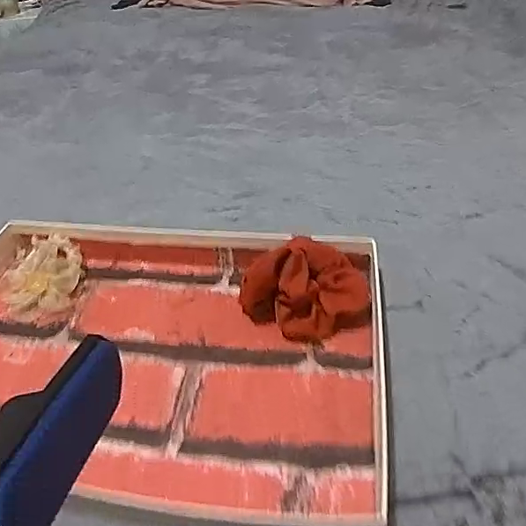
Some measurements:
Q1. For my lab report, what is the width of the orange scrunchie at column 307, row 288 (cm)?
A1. 8.4 cm

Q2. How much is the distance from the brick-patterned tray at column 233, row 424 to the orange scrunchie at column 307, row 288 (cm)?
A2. 10.5 cm

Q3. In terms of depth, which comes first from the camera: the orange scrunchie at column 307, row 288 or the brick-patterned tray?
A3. The brick-patterned tray

